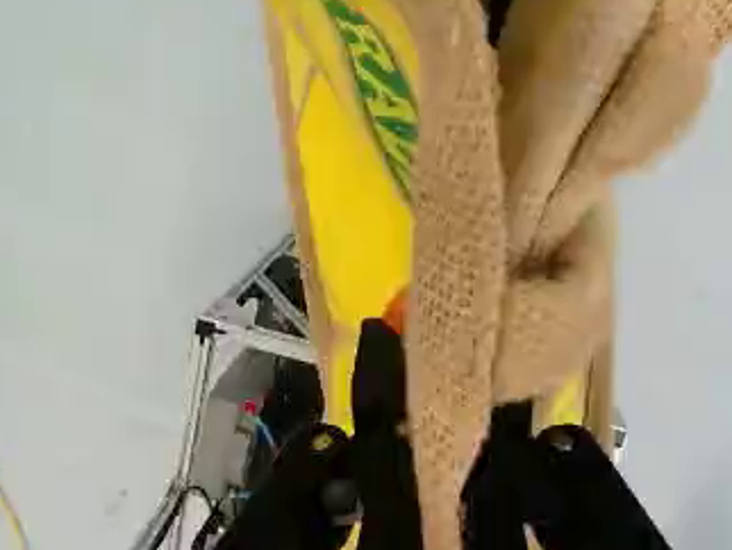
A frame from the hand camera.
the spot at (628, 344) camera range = 4ft
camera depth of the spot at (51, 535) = 6ft
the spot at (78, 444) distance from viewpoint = 5ft
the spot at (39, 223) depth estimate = 4ft
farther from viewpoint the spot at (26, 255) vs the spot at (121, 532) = the spot at (121, 532)
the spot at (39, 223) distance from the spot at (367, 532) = 5ft
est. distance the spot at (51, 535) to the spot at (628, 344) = 5ft
